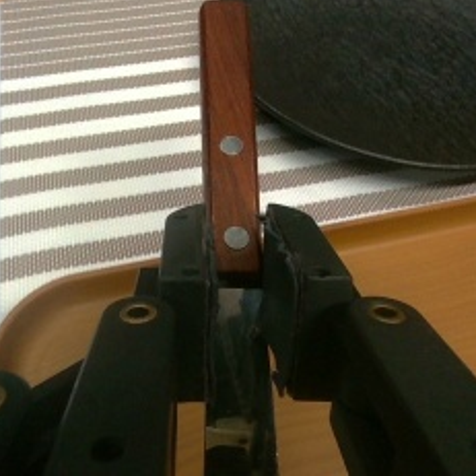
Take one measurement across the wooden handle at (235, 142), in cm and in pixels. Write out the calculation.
True size ≈ 1.1 cm
Endpoints: (205, 144), (254, 142)
Size in the image = √((254 - 205)² + (144 - 142)²) = 49 px
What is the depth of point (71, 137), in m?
0.235
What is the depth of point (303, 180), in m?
0.220
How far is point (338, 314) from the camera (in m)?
0.075
